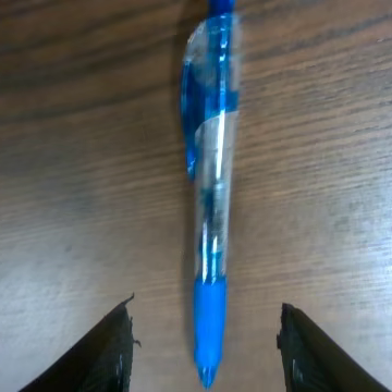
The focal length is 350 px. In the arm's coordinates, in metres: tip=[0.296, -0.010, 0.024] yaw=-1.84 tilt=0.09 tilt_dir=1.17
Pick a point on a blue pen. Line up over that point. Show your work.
Blue pen: pixel (210, 207)
Spot straight below the gripper: (215, 266)
Offset right in the image ≈ -0.002 m
Offset up in the image ≈ 0.021 m
Image right, in the arm's axes = (cos(yaw), sin(yaw)) = (cos(-1.84), sin(-1.84)) = (-0.266, -0.964)
Image up, in the arm's axes = (-sin(yaw), cos(yaw)) = (0.964, -0.266)
Move = offset right × image right + offset up × image up = -0.002 × (-0.266, -0.964) + 0.021 × (0.964, -0.266) = (0.021, -0.004) m
Target = tip + move = (0.296, -0.010) + (0.021, -0.004) = (0.317, -0.014) m
Length of the move = √(0.021² + (-0.004)²) = 0.021 m
Lined up to begin with (within 0.02 m)? 0.021 ≥ 0.02, so no
